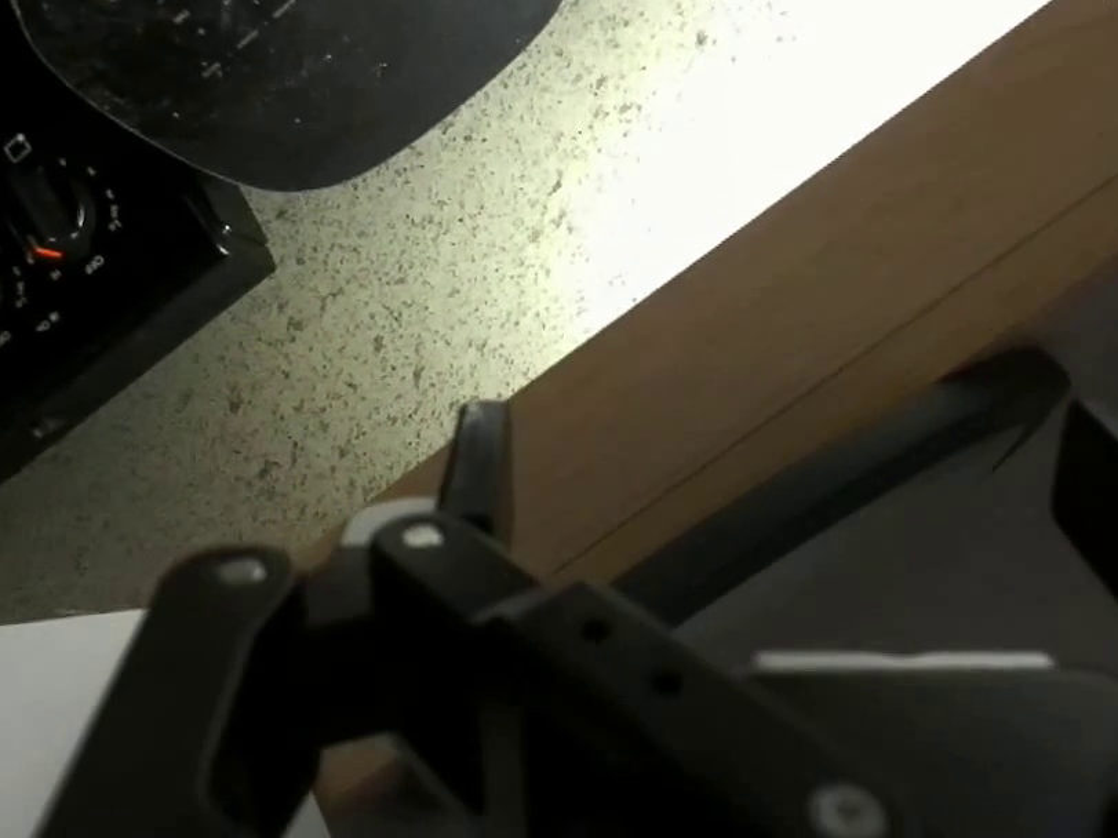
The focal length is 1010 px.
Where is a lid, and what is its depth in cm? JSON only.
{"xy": [844, 481], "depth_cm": 25.5}
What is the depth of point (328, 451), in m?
0.654
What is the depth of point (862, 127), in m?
0.607
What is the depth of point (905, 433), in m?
0.260
